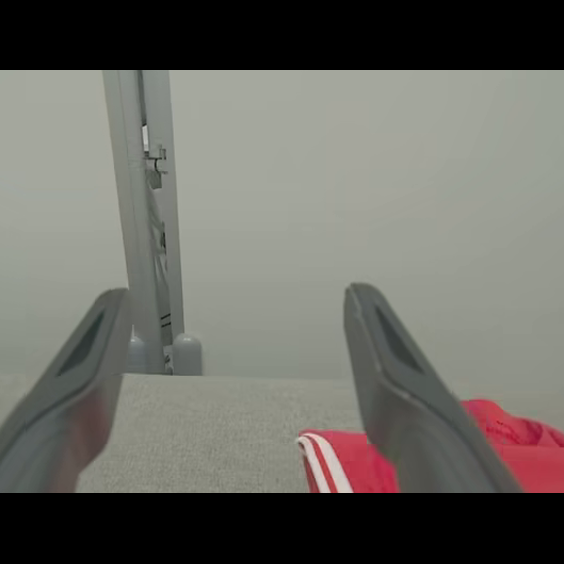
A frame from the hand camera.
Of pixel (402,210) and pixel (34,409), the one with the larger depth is pixel (402,210).
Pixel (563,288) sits 66.2 cm from the camera.
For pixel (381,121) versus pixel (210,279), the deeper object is pixel (210,279).
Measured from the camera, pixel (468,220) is 62.5 cm away.
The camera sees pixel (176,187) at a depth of 61.4 cm.
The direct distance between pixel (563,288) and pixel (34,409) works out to 68.9 cm.
